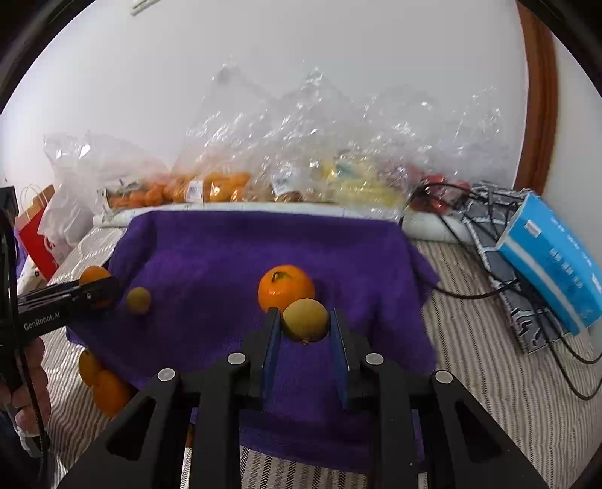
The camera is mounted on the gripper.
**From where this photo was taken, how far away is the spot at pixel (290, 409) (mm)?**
127 millimetres from the camera.

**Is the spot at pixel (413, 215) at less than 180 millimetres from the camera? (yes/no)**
no

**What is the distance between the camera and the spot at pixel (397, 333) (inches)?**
About 5.5 inches from the camera.

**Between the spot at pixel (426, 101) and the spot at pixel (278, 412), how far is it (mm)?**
Best guess: 389 millimetres.

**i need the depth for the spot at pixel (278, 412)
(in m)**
Its depth is about 0.125 metres.

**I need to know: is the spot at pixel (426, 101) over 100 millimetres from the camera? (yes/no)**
yes

